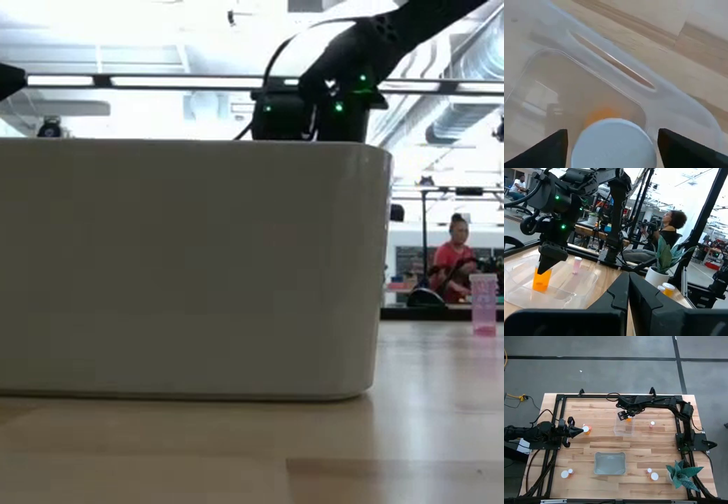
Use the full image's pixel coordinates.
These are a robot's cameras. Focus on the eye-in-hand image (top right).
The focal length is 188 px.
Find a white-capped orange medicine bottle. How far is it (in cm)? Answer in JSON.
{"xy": [610, 159], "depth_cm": 9.8}
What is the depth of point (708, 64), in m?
0.166
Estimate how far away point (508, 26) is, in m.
0.160
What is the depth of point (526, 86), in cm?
16.5
